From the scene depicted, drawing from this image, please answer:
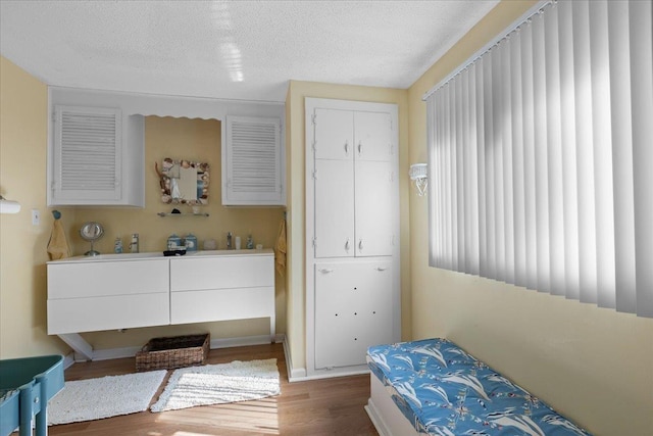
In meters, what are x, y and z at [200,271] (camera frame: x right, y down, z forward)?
(-1.19, 0.50, 2.85)

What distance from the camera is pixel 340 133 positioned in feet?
8.71

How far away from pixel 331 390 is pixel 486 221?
5.81 ft

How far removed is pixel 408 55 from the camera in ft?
7.35

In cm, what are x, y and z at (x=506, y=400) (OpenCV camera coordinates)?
(86, 87, 143)

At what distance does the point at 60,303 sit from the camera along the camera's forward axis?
2.58 m

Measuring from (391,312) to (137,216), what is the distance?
2772mm

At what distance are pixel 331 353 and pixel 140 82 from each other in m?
2.90

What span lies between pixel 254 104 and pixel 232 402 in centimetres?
269

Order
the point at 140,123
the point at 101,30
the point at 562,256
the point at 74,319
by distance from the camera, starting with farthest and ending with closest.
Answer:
the point at 140,123, the point at 74,319, the point at 101,30, the point at 562,256

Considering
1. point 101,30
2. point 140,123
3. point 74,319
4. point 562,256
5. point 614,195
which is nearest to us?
point 614,195

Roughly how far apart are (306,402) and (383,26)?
2674 mm

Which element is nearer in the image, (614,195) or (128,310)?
(614,195)

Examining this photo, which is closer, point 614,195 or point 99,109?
point 614,195

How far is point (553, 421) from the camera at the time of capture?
50.3 inches

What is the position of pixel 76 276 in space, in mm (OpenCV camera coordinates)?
(-2178, 506, 2615)

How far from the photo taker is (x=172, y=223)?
3.23m

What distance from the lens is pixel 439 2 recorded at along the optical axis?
170 cm

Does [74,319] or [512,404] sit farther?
[74,319]

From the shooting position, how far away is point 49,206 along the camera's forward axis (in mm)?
2719

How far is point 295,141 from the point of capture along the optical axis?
2.60 meters

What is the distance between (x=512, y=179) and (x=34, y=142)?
3572 millimetres

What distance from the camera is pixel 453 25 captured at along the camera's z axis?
6.21 ft
